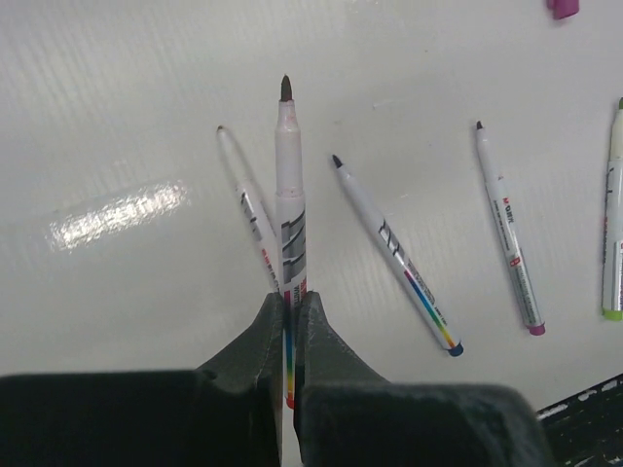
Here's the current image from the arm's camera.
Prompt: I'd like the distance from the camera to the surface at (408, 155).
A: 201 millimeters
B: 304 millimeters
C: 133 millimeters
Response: A: 201 millimeters

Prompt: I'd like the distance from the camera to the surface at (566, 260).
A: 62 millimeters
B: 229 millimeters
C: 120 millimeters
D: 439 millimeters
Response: B: 229 millimeters

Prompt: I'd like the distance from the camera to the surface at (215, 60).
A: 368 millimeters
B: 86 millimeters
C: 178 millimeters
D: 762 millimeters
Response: C: 178 millimeters

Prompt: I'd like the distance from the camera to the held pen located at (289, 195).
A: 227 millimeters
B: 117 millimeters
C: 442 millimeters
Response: B: 117 millimeters

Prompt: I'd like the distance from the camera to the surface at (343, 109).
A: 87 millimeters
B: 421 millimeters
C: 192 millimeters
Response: C: 192 millimeters

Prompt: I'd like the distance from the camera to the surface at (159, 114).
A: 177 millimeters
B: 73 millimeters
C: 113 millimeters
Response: A: 177 millimeters

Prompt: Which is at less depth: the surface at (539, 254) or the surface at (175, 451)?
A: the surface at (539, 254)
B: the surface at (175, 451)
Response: B: the surface at (175, 451)

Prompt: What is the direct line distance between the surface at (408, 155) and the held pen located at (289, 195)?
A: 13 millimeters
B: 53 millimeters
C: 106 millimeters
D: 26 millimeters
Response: C: 106 millimeters

